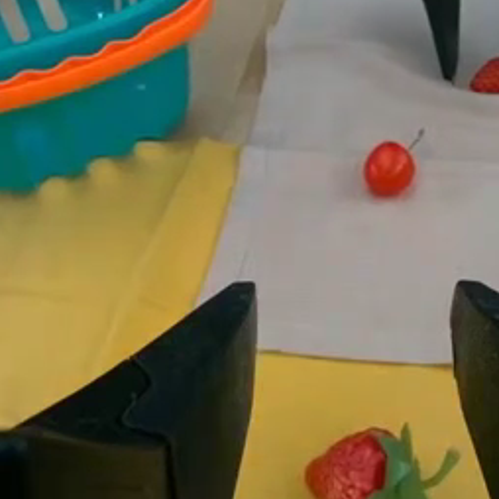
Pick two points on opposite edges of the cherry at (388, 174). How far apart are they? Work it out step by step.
Actual span ≈ 2.7 cm
Edge pixels: (384, 197), (395, 141)
Span in the image = √((395 − 384)² + (197 − 141)²) = 57 px
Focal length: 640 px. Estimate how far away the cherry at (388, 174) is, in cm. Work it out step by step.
Depth = focal length × actual span / span in the image = 640 × 2.7 / 57 = 30.3 cm
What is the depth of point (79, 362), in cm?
25.2
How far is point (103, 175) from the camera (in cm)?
33.3
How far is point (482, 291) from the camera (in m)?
0.10
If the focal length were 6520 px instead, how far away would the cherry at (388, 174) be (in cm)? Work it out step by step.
Depth = focal length × actual span / span in the image = 6520 × 2.7 / 57 = 308.8 cm
